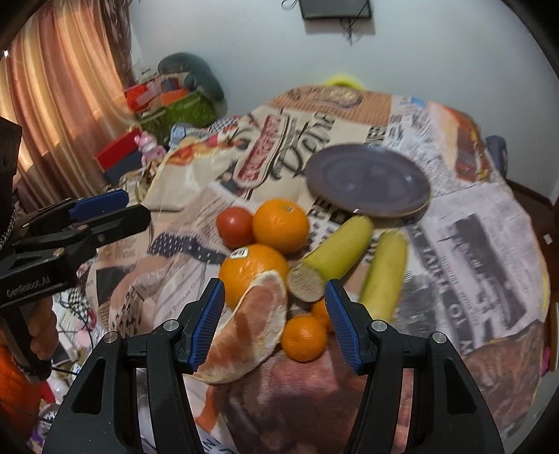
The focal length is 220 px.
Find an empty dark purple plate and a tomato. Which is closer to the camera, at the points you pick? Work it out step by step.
Empty dark purple plate: pixel (367, 182), depth ≈ 29.5 cm
Tomato: pixel (234, 226), depth ≈ 24.0 cm
Depths: 24.0 < 29.5
Answer: tomato
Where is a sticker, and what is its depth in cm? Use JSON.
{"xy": [239, 253], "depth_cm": 18.6}
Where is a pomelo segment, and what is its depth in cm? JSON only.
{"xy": [252, 331], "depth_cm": 14.6}
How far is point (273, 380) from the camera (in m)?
0.139
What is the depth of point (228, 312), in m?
0.197
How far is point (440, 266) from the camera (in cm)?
19.0
